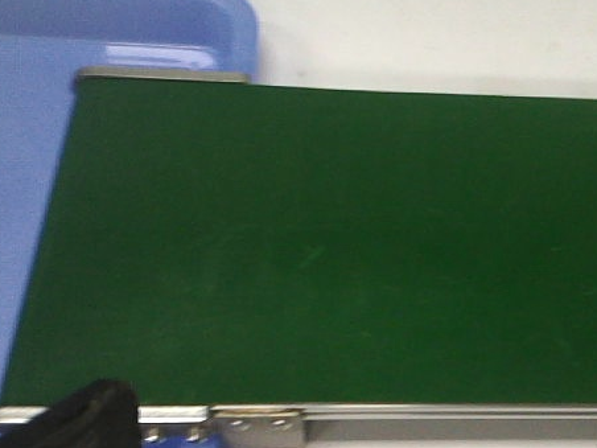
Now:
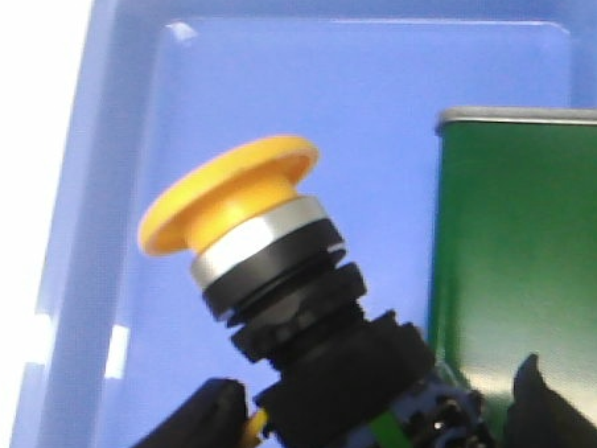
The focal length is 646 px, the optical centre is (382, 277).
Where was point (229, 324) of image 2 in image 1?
out of view
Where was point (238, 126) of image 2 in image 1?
out of view
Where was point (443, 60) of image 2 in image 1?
hidden
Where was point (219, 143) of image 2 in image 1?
out of view
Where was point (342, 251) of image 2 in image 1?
out of view
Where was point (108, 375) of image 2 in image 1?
out of view
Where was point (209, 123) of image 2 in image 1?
out of view
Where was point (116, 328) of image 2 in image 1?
out of view
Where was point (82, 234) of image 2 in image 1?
out of view
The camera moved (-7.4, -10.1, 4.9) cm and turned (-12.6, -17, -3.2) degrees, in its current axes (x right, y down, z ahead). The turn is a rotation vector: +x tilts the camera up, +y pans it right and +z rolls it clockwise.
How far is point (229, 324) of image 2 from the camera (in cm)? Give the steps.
Same point in image 1: out of view, so can't triangulate
Depth ≈ 11.9 cm
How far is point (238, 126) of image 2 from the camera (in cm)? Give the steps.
Same point in image 1: out of view, so can't triangulate
Depth ≈ 33.9 cm
